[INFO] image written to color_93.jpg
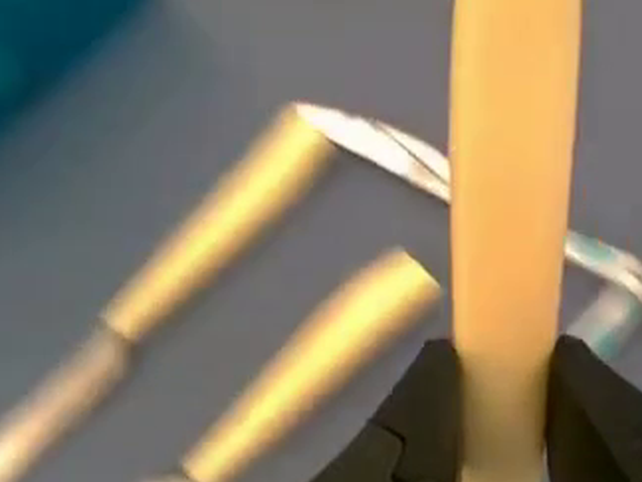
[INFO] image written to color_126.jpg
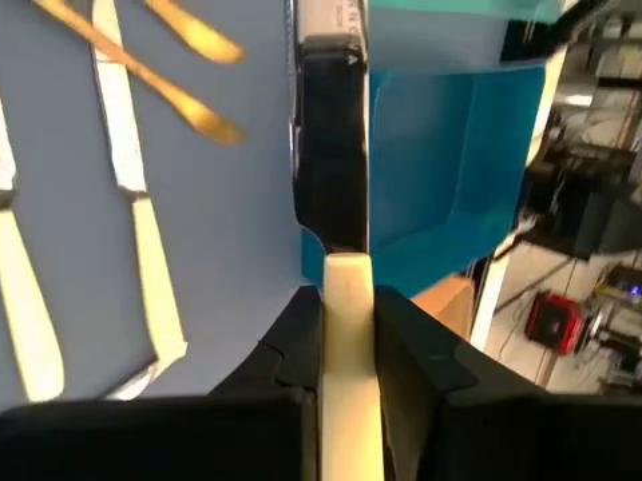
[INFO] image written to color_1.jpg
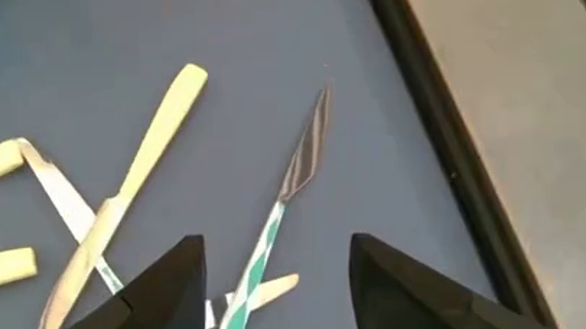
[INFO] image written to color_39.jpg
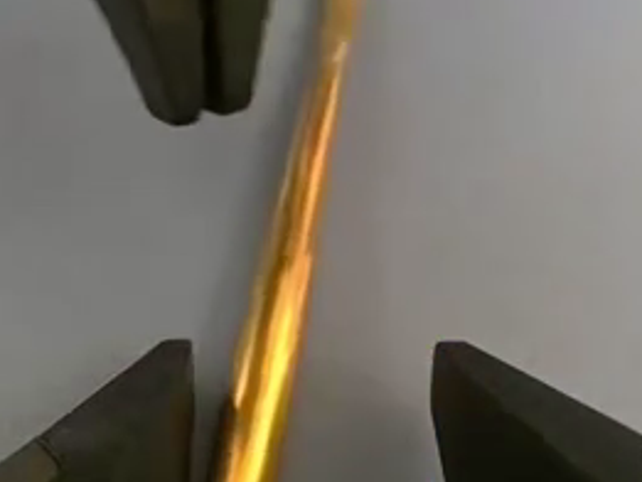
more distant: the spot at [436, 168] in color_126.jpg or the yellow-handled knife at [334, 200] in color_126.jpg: the spot at [436, 168] in color_126.jpg
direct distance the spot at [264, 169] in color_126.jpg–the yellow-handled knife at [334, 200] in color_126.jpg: 21.3 cm
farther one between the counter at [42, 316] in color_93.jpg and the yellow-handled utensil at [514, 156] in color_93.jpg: the counter
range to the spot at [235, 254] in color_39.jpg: 12.0 cm
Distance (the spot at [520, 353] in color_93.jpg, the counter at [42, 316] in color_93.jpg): 24.0 cm
